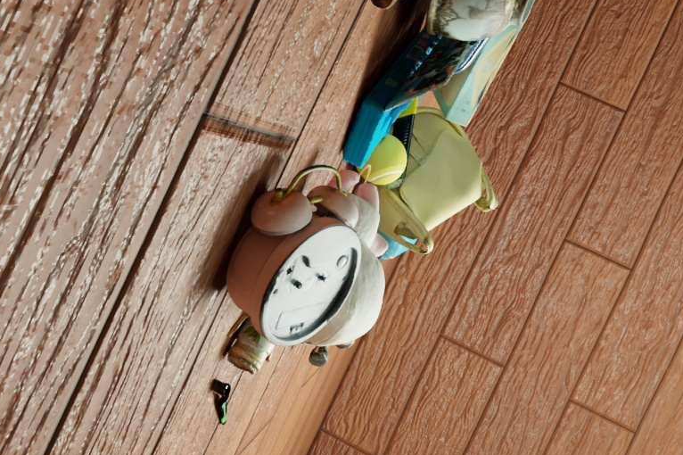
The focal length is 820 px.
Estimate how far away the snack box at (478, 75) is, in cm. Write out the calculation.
Edge pixels: (512, 23), (456, 124)
True size ≈ 17.0 cm
Size in pixels = √((512 − 456)² + (124 − 23)²) = 115 px
Depth = focal length × true size / size in pixels = 820 × 17.0 / 115 = 121.2 cm
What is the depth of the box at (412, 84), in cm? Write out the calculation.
Edge pixels: (351, 164), (483, 40)
True size ≈ 21.8 cm
Size in pixels = √((483 − 351)² + (164 − 40)²) = 181 px
Depth = focal length × true size / size in pixels = 820 × 21.8 / 181 = 98.8 cm
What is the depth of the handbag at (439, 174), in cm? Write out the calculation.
Edge pixels: (378, 230), (486, 172)
True size ≈ 17.1 cm
Size in pixels = √((486 − 378)² + (230 − 172)²) = 123 px
Depth = focal length × true size / size in pixels = 820 × 17.1 / 123 = 114.0 cm
